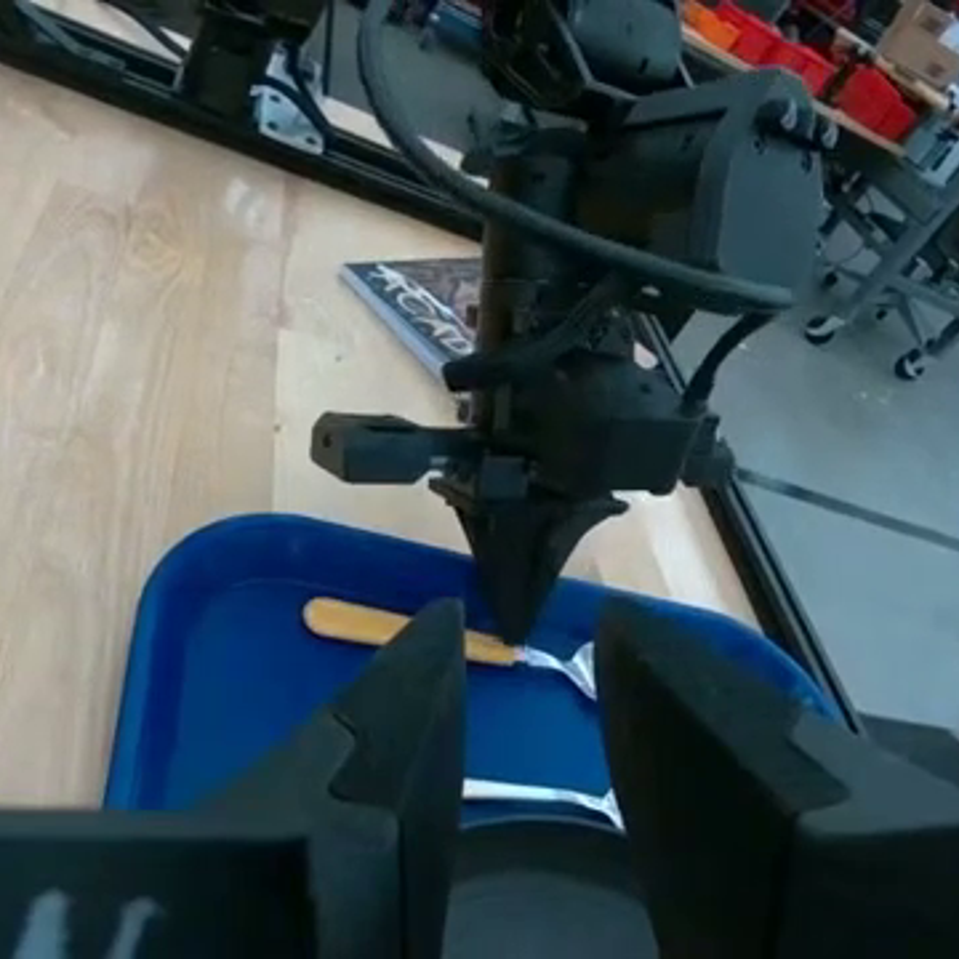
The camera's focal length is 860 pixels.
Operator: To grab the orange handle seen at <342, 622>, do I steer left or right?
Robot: left
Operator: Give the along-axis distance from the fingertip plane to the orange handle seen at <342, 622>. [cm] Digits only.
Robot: 22.8
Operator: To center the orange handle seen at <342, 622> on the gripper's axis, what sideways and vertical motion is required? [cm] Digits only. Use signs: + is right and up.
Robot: -5.4, -12.9
